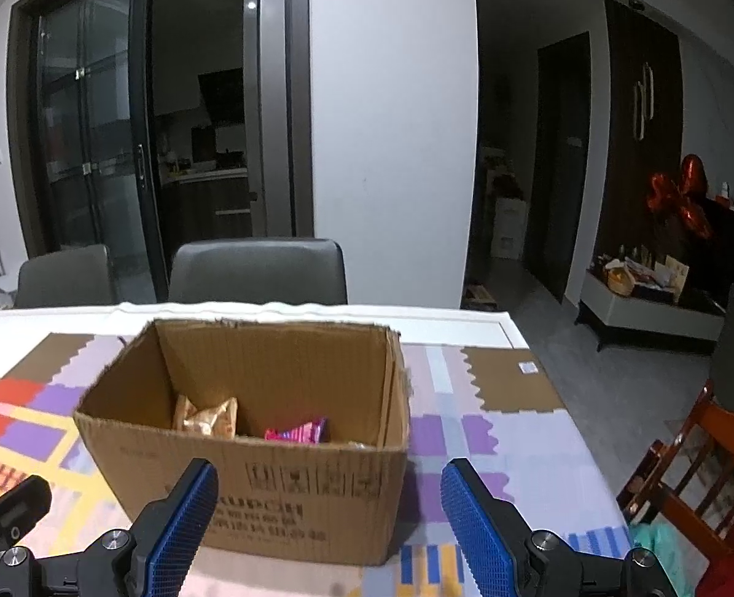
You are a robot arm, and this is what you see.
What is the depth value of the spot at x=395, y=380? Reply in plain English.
It's roughly 27.9cm from the lens.
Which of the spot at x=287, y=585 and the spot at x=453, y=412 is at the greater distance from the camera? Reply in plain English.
That would be the spot at x=453, y=412.
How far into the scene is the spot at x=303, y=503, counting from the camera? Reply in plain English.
The camera is 21.1cm from the spot at x=303, y=503.
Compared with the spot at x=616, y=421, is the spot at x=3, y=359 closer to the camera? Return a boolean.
True
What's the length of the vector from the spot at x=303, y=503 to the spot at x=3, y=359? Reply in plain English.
Roughly 75.0cm in a straight line.
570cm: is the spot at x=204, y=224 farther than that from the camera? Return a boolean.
False
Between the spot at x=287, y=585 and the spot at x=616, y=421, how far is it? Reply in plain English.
Around 178.4cm.
